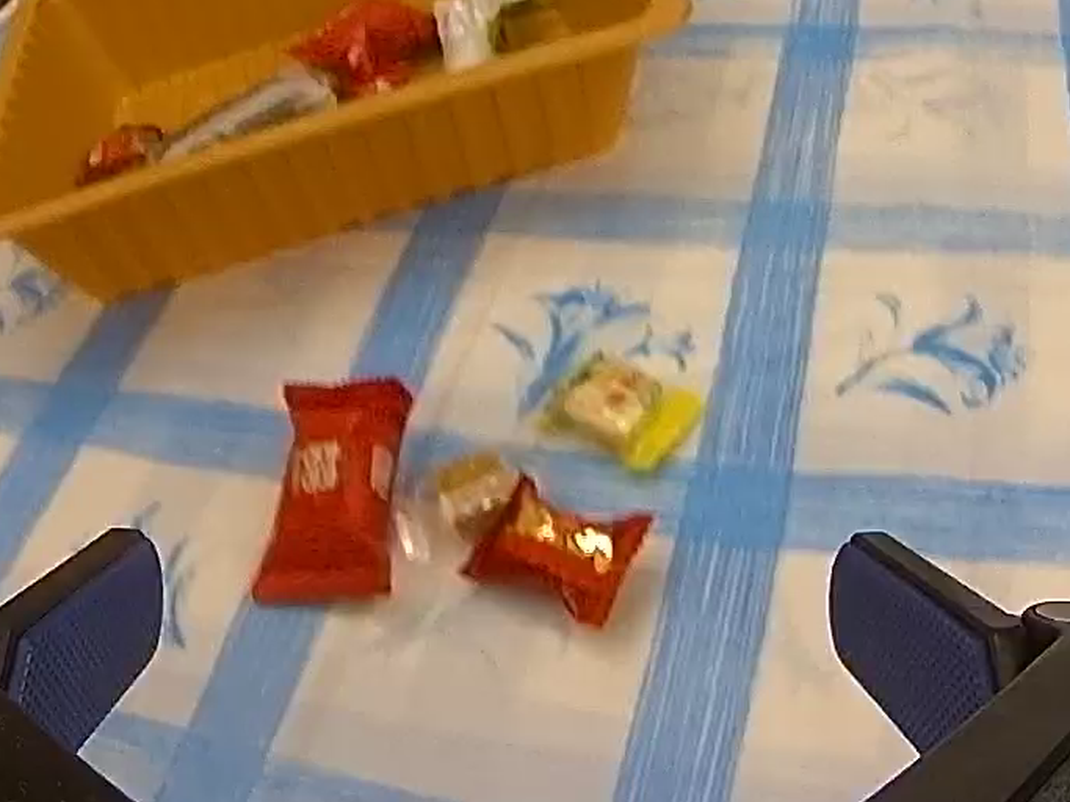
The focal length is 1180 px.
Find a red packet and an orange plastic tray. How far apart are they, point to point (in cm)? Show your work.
Red packet: pixel (347, 429), depth ≈ 33.0 cm
Orange plastic tray: pixel (165, 27), depth ≈ 54.5 cm
Gap across the image ≈ 20.1 cm
Depth gap = 54.5 - 33.0 = 21.5 cm
Straight-line distance = √(gap across the image² + depth gap²) = √(20.1² + 21.5²) = 29.4 cm
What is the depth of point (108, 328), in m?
0.43
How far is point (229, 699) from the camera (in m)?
0.30
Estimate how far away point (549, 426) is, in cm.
35.1
